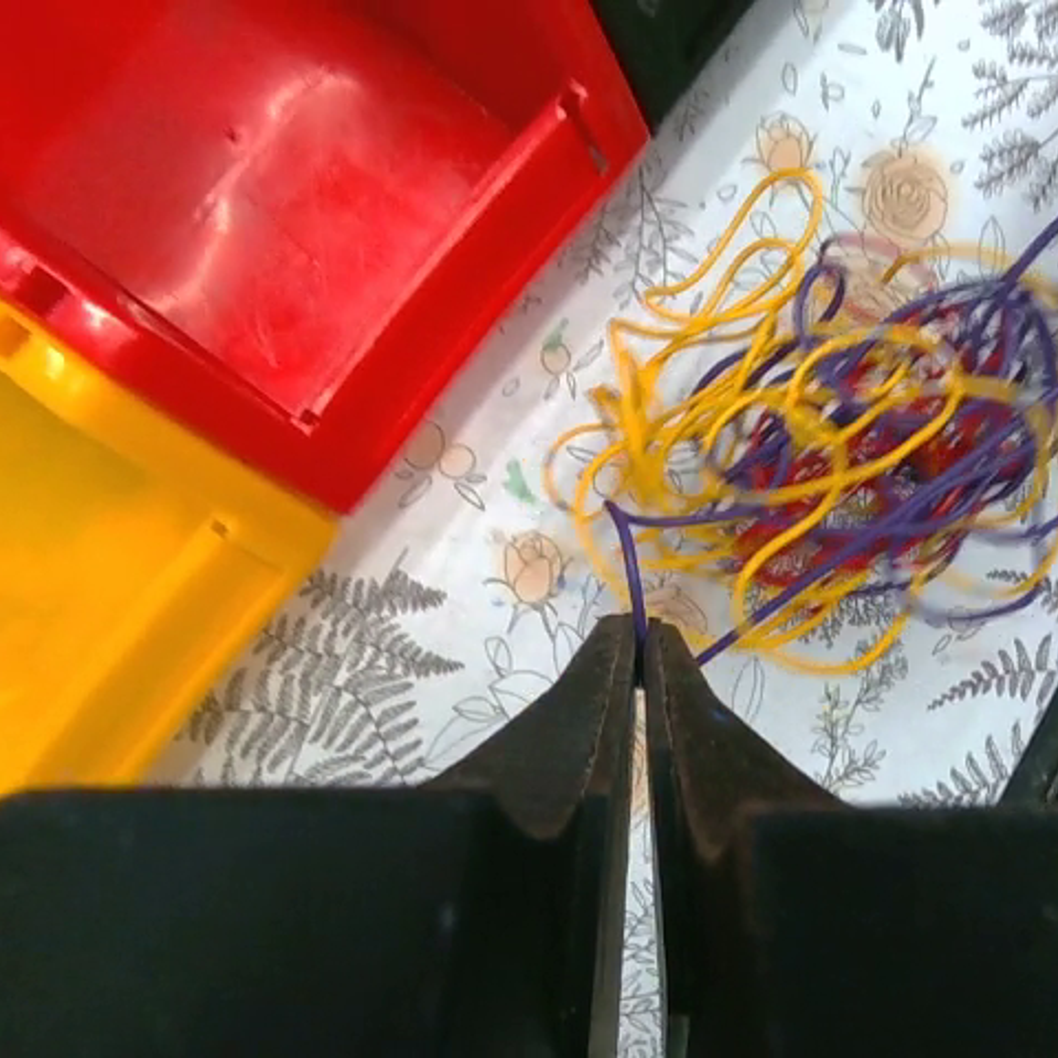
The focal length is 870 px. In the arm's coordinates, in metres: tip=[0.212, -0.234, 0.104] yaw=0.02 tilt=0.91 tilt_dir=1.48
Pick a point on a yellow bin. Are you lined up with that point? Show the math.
Yellow bin: at (126, 556)
Going straight down, the gripper lands at: (592, 611)
Offset right in the image ~ -0.120 m
Offset up in the image ~ 0.013 m
Image right, in the arm's axes = (cos(yaw), sin(yaw)) = (cos(0.02), sin(0.02)) = (1.000, 0.020)
Image up, in the arm's axes = (-sin(yaw), cos(yaw)) = (-0.020, 1.000)
Move = offset right * image right + offset up * image up = -0.120 * (1.000, 0.020) + 0.013 * (-0.020, 1.000) = (-0.120, 0.011) m
Goal = tip + move = (0.212, -0.234) + (-0.120, 0.011) = (0.092, -0.223) m
Length of the move = sqrt((-0.120)**2 + 0.011**2) = 0.121 m
Lined up (within 0.02 m)? 0.121 >= 0.02, so no
